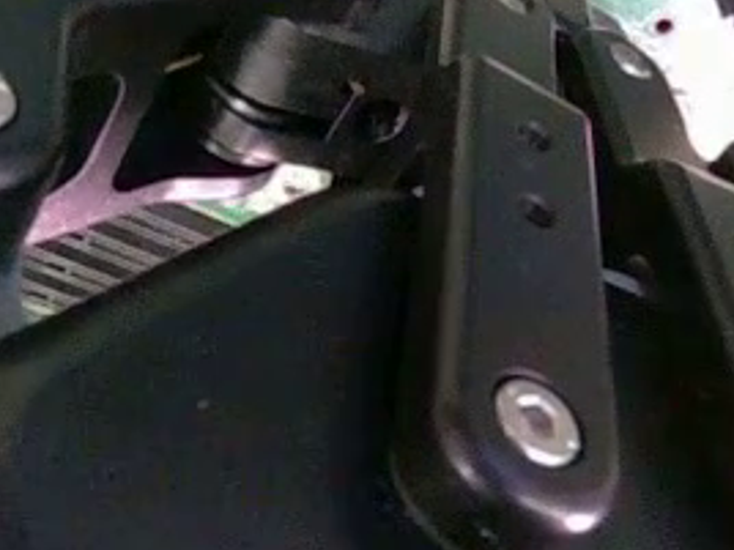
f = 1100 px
<question>How far away from the viewer does the point at 338,61 sit?</question>
<answer>approximately 105 millimetres</answer>
<question>Compute the depth of the point at 710,491 in camera coordinates.</question>
<answer>approximately 75 millimetres</answer>
<question>Give the depth of the point at 565,146 relative to the camera.</question>
<answer>approximately 90 millimetres</answer>
